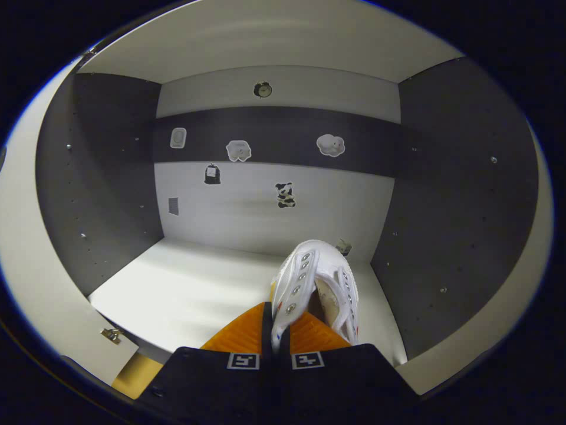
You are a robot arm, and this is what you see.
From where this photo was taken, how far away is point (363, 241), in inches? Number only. 14.0
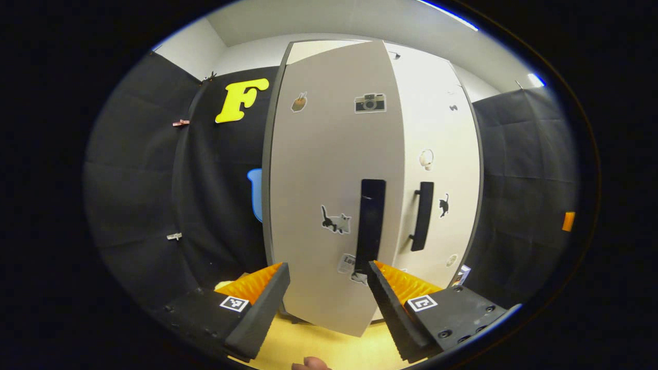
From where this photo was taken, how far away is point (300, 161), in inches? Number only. 11.7
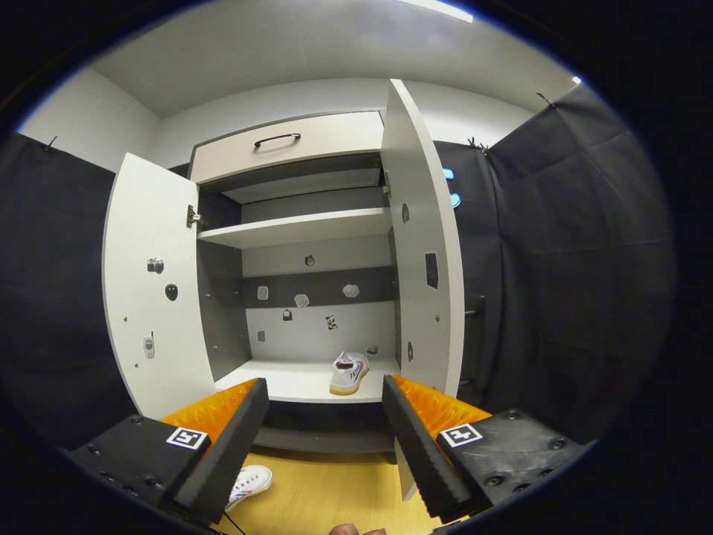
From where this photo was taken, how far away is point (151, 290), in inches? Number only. 12.6
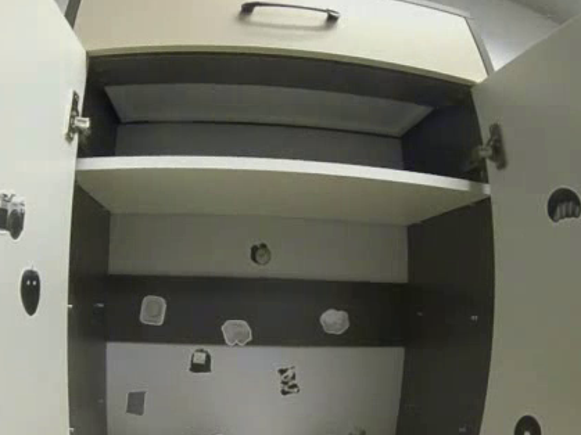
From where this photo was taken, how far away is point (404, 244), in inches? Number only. 29.6
